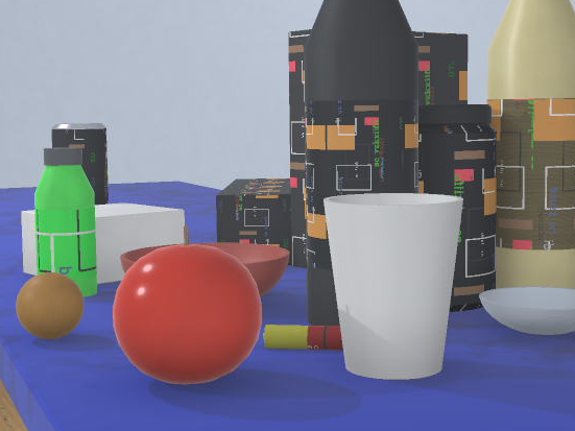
### How far away does the ball seen at (49, 305) sit from the point where this was shot?
0.626 metres

### What depth does the camera see the box seen at (255, 213) at?
0.939 metres

### Relative to the camera, is the point at (531, 138) farther off than the cup seen at (393, 279)?
yep

### What depth would a depth sensor at the camera report for the bowl seen at (544, 300)?
0.692 metres

### Can you tell how far the point at (96, 214) is from the camera?
0.871 metres

### Estimate how far the point at (533, 147) lies from the ball seen at (49, 305) in the physical scene.
0.359 metres

